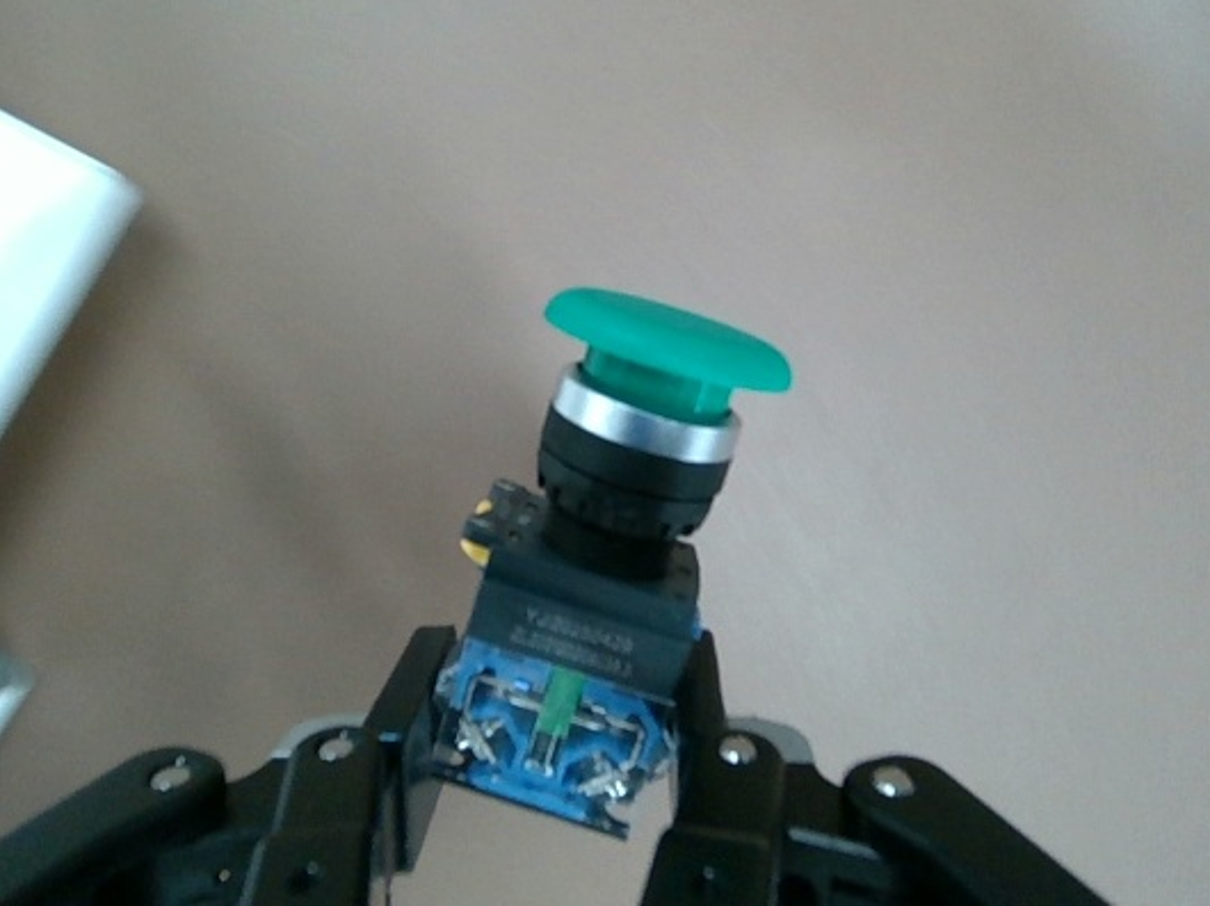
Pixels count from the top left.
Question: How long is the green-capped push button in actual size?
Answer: About 3 cm.

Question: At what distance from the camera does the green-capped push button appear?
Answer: About 13 cm.

